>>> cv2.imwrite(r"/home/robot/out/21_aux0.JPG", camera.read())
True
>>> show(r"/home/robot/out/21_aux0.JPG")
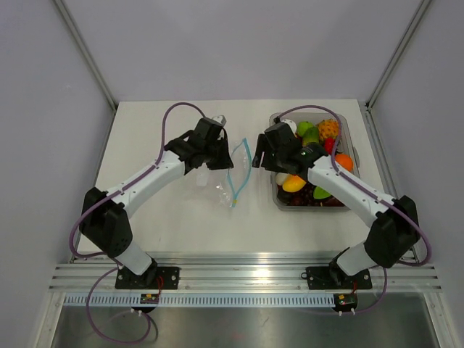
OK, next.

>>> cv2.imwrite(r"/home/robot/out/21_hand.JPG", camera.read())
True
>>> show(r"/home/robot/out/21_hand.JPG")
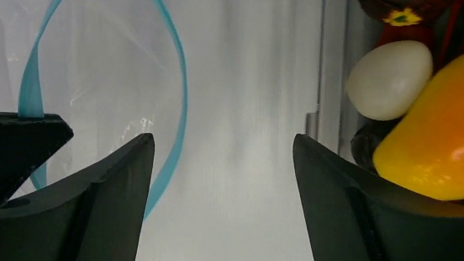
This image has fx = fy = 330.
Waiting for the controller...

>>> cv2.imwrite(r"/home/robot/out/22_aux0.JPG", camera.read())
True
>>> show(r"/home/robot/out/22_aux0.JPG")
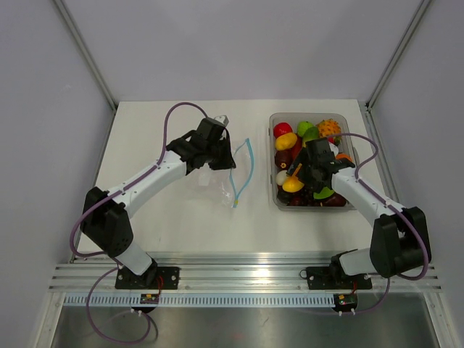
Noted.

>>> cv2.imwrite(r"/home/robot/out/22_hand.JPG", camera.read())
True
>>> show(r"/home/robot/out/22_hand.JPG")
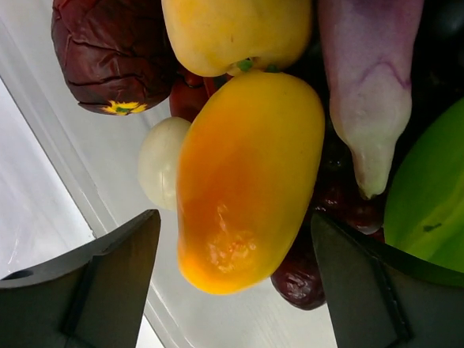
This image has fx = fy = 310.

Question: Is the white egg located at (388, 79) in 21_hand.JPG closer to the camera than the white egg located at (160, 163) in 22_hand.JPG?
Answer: no

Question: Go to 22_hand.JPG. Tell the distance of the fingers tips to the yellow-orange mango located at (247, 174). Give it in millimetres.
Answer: 36 millimeters

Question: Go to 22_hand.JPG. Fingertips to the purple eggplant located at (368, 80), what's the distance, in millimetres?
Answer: 83 millimeters

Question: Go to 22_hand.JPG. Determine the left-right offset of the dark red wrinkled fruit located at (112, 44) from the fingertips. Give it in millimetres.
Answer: left 54 millimeters

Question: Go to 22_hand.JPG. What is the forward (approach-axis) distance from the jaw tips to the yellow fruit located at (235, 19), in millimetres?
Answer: 30 millimeters

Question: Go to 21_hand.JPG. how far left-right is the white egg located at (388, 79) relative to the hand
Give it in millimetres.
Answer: right 107 millimeters

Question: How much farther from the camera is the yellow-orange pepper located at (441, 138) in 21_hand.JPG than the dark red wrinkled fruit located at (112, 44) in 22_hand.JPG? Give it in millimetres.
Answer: 47 millimeters

